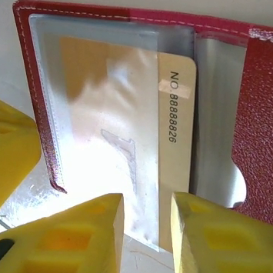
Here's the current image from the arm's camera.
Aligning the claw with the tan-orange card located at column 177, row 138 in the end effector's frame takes 1.0 cm to the right and 1.5 cm up.
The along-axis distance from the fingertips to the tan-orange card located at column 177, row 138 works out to 1.6 cm.
